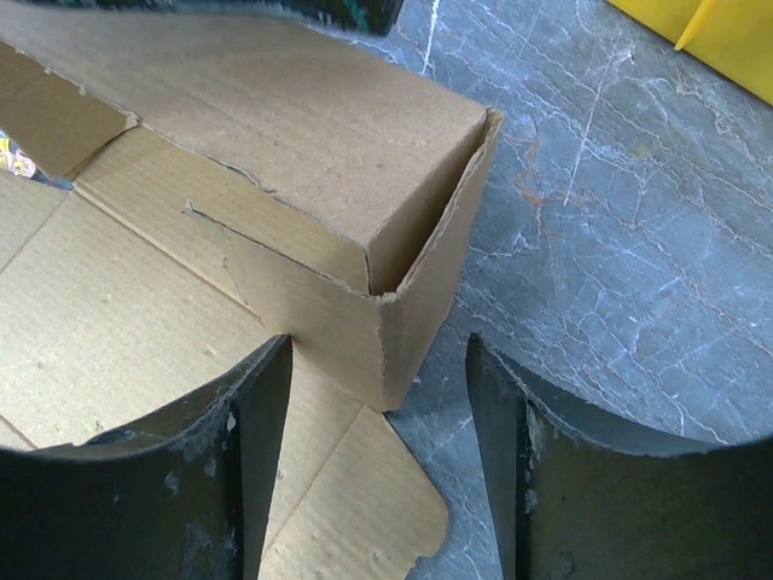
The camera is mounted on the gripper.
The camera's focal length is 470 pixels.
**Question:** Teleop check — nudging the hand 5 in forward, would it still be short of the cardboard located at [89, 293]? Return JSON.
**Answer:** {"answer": false}

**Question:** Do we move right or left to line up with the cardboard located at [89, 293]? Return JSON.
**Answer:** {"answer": "left"}

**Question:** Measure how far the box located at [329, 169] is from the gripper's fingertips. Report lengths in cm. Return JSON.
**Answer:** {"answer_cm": 7.3}

